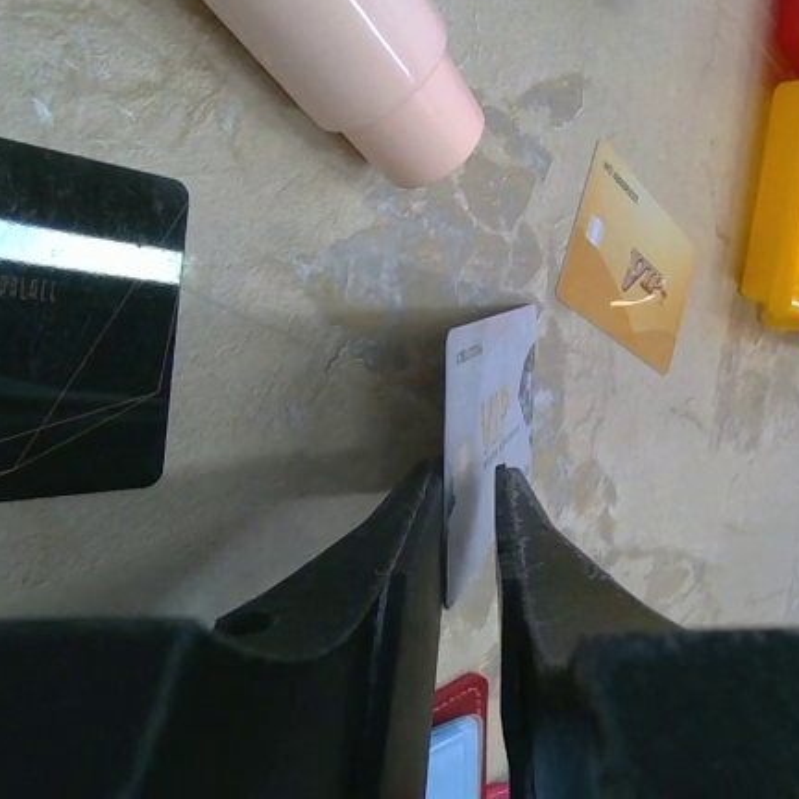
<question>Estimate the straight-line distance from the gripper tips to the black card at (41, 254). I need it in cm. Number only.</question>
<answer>8.5</answer>
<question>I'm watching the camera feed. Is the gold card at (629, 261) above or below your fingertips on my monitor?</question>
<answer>above</answer>
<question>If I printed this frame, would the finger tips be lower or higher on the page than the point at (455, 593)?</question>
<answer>higher</answer>
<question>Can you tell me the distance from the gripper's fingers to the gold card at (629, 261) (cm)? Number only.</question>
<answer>12.7</answer>
